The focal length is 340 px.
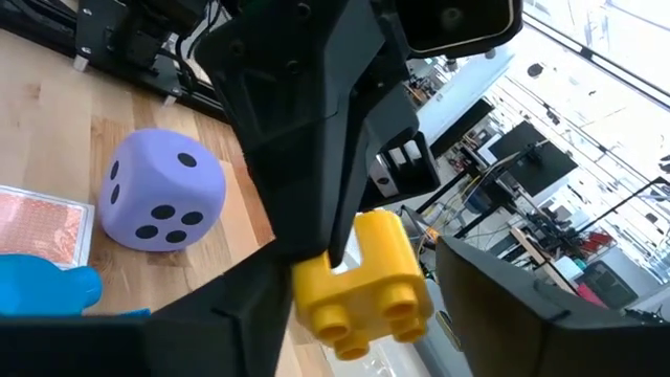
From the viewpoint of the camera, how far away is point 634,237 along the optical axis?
3265mm

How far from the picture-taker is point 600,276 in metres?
2.79

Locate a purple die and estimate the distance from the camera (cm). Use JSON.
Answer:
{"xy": [168, 204], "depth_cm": 26.7}

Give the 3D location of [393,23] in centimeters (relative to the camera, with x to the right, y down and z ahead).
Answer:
(2.3, -6.6, 13.5)

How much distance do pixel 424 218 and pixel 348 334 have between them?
3.75 m

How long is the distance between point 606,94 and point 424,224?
8.402 ft

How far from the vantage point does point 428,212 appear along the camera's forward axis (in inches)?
146.55

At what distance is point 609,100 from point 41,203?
489.2cm

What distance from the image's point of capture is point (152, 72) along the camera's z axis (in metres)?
0.46

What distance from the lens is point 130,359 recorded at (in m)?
0.04

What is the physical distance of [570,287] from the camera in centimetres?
261.6

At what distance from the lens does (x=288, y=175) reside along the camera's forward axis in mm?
92

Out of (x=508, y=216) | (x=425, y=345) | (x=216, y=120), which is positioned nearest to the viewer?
(x=425, y=345)

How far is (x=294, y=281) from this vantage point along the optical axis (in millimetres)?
85

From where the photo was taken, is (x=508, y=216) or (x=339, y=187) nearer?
(x=339, y=187)

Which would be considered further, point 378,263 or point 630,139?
point 630,139

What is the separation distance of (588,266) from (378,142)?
11.393ft

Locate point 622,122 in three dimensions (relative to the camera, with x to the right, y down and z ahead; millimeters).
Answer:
(3098, -732, 3639)
